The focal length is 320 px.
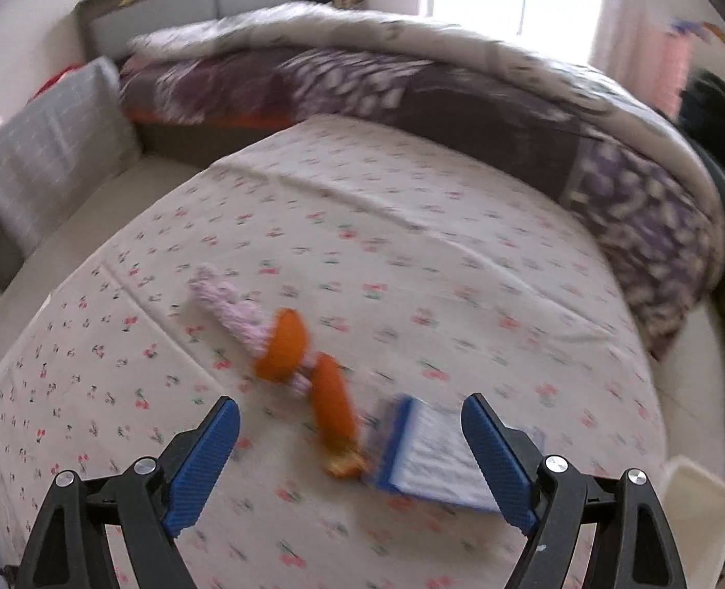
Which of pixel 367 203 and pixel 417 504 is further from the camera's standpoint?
pixel 367 203

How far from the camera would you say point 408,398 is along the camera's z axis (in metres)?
0.176

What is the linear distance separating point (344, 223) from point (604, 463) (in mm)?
294

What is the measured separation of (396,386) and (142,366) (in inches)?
7.60

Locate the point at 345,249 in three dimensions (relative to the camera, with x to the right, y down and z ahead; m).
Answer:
(-0.014, -0.037, 0.265)

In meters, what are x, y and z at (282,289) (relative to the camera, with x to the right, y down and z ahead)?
(-0.063, -0.004, 0.243)

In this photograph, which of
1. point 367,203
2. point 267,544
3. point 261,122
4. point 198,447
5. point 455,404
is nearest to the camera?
point 198,447

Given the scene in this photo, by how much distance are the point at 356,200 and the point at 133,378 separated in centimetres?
25.1

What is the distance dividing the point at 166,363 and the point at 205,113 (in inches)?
26.46

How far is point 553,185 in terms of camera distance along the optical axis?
0.340m

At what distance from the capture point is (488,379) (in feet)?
0.656

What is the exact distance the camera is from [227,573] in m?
0.120

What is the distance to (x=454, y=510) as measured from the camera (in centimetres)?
15.0

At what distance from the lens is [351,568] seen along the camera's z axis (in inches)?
5.09

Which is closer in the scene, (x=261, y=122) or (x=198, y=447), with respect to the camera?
(x=198, y=447)

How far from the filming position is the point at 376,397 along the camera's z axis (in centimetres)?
19.4

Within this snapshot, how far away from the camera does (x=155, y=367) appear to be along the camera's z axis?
7.90 inches

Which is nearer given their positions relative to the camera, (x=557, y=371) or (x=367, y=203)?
(x=557, y=371)

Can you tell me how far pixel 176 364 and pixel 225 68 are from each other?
0.678 m

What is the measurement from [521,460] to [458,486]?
9.6 centimetres

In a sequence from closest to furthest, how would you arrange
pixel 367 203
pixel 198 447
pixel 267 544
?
pixel 198 447 → pixel 267 544 → pixel 367 203

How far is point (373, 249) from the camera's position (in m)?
0.265

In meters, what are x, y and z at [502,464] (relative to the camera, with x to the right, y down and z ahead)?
(0.040, 0.046, 0.073)
